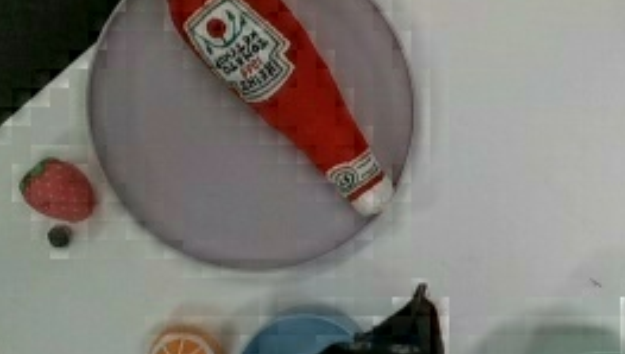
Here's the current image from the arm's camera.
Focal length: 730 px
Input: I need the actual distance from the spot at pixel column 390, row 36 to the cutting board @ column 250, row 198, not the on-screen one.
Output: I'd need a view that shows the cutting board, and this one doesn't.
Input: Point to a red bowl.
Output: I don't see the red bowl anywhere in the frame.
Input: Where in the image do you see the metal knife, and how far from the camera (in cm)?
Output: No metal knife in view, so I can't say.
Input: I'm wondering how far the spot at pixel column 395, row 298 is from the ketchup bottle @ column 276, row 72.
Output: Just about 20.3 centimeters.
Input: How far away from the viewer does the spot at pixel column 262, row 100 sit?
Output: About 54.4 centimeters.
